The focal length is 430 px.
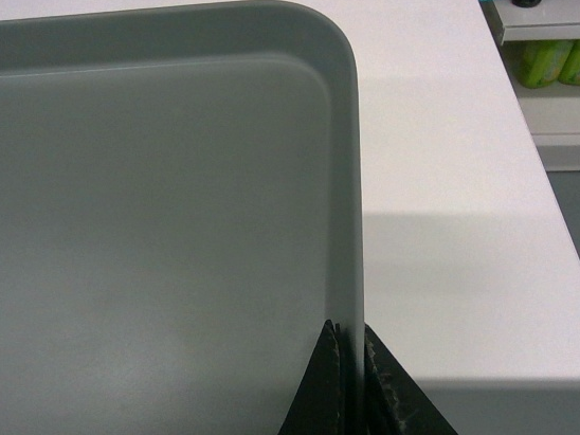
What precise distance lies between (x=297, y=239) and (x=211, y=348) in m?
0.037

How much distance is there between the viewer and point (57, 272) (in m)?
0.121

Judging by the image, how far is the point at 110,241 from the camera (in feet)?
0.406

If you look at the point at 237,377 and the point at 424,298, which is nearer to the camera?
the point at 237,377

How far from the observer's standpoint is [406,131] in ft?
1.014

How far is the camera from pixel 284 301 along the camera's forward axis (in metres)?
0.109

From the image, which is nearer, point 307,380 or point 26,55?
point 307,380

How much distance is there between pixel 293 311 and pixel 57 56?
138 millimetres

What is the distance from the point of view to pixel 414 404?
0.231ft

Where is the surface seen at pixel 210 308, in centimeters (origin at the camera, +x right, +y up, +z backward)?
(-2.1, -2.4, -11.0)

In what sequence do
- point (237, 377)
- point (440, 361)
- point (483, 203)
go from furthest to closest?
point (483, 203) > point (440, 361) > point (237, 377)

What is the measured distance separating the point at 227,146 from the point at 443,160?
0.196 m

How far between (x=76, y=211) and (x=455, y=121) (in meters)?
0.267

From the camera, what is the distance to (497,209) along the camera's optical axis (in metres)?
0.257

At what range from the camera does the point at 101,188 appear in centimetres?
13.4

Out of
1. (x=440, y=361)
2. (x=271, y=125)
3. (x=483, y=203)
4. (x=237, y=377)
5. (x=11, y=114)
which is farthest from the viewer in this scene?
(x=483, y=203)

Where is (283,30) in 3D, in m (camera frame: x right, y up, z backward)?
(-0.002, 0.066, -0.154)

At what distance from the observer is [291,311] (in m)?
0.108

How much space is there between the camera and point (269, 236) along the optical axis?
11.9 centimetres

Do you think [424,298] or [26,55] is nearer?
[26,55]

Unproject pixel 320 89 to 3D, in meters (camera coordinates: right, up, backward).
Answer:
(0.011, 0.045, -0.150)

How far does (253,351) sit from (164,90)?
0.100 m

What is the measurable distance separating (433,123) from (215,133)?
219 mm
